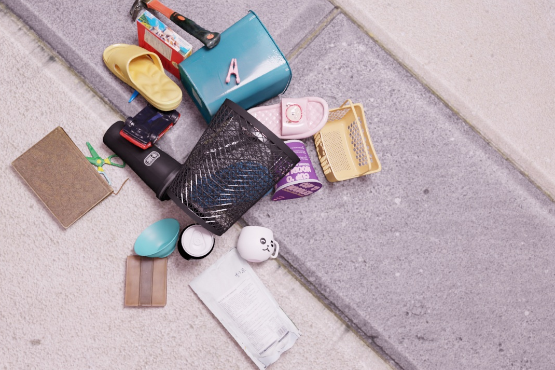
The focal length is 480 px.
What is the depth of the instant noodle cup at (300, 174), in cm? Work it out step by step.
Edges: (295, 139), (295, 198)
Actual size: about 14.9 cm
Size in the image = 198 - 139 = 59 px
Distance from the camera = focal length * actual size / size in the image = 480 * 14.9 / 59 = 121.2 cm
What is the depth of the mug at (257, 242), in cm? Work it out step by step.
Edges: (236, 246), (279, 246)
Actual size: about 10.6 cm
Size in the image = 279 - 236 = 43 px
Distance from the camera = focal length * actual size / size in the image = 480 * 10.6 / 43 = 118.3 cm
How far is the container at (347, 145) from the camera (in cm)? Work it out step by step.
Edges: (346, 100), (368, 174)
Actual size: about 19.4 cm
Size in the image = sqrt((368 - 346)^2 + (174 - 100)^2) = 77 px
Distance from the camera = focal length * actual size / size in the image = 480 * 19.4 / 77 = 120.9 cm
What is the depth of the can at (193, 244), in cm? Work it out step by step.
Edges: (177, 242), (214, 242)
Actual size: about 8.6 cm
Size in the image = 214 - 177 = 37 px
Distance from the camera = focal length * actual size / size in the image = 480 * 8.6 / 37 = 111.6 cm
